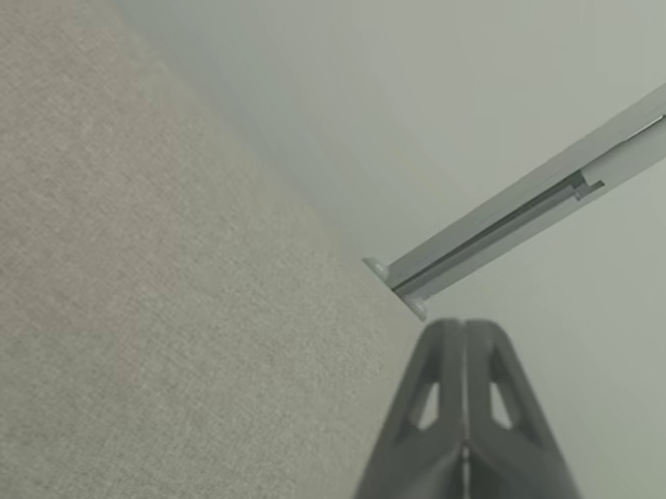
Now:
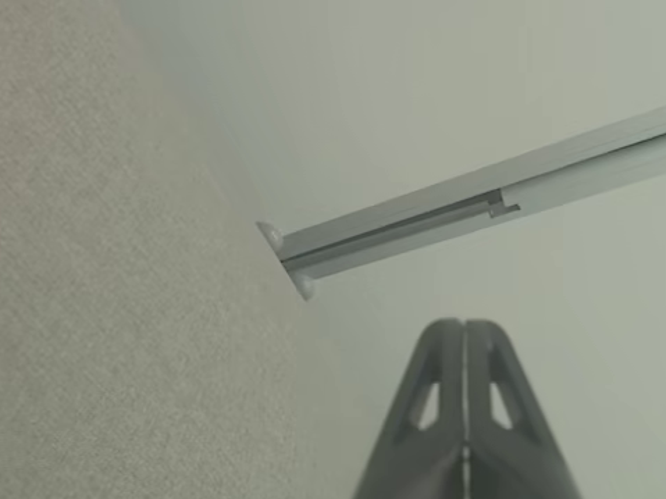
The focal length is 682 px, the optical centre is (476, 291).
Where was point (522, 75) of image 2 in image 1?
[575, 53]
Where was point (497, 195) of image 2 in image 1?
[579, 176]
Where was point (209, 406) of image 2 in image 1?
[348, 416]
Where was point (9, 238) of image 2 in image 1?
[150, 299]
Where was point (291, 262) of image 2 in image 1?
[400, 288]
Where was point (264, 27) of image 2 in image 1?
[328, 77]
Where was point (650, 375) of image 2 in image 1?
out of view
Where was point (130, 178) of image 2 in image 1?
[238, 233]
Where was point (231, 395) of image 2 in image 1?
[366, 404]
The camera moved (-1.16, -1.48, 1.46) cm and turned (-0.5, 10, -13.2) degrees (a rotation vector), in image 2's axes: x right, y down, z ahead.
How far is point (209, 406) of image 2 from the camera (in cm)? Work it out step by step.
In image 1: (348, 416)
Lens distortion: small
Corrected for the turn = (348, 416) rotated by (0.5, -10, 13.2) degrees = (194, 368)
Parallax in y = 368 - 406 = -38 px
Pixels from centre = 368 - 291 = 77 px
Depth = (focal length * move down - pixels from centre * move ahead) / parallax = (682 * (-1.48) - 77 * 1.46) / (-38) = (-1009.36 - 112.42) / (-38) = -1121.78 / (-38) = 29.5 cm
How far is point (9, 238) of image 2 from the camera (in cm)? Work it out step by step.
In image 1: (150, 299)
Lens distortion: too large to triangulate
Depth by eye: about 21.1 cm
